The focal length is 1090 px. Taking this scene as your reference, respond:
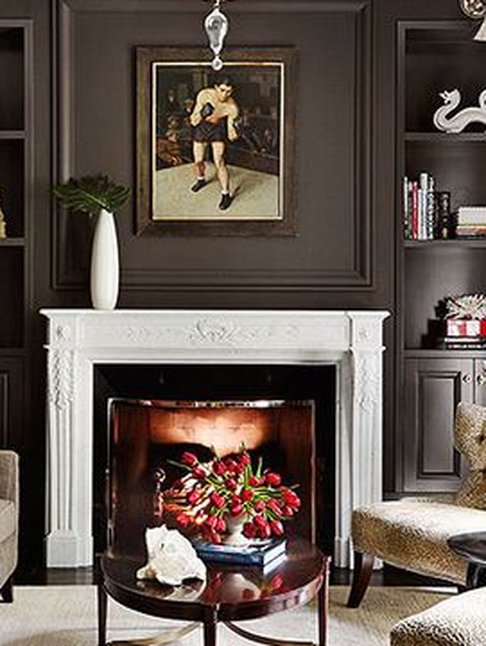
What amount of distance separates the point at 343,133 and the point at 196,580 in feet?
8.54

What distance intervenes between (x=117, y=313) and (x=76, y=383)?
0.38 m

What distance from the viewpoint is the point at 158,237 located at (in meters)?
5.18

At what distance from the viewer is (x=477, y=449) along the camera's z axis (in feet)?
14.5

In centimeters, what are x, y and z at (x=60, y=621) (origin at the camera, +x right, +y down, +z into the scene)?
(-70, 113, 417)

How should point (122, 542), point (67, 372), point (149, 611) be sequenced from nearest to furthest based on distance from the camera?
point (149, 611) → point (122, 542) → point (67, 372)

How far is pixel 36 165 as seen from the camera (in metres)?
5.09

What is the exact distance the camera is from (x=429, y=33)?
519 centimetres

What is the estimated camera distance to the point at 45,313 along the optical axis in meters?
4.97

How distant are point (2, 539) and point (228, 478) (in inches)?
42.2

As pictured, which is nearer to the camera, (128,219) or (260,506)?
(260,506)

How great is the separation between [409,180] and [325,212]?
18.4 inches

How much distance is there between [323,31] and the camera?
16.9 feet

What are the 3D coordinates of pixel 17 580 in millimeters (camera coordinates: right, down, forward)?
(-982, 1117, 4759)

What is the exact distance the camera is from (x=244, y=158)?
518 centimetres

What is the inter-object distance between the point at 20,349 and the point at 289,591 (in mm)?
2397

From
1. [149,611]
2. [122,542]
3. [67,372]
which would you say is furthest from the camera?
[67,372]

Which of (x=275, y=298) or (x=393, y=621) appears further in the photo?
(x=275, y=298)

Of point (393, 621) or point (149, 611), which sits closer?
point (149, 611)

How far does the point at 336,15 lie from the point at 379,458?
2085mm

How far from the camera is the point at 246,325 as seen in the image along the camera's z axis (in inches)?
198

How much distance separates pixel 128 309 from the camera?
5099 millimetres

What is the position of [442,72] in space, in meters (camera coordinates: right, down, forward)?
(0.98, -1.23, 5.40)
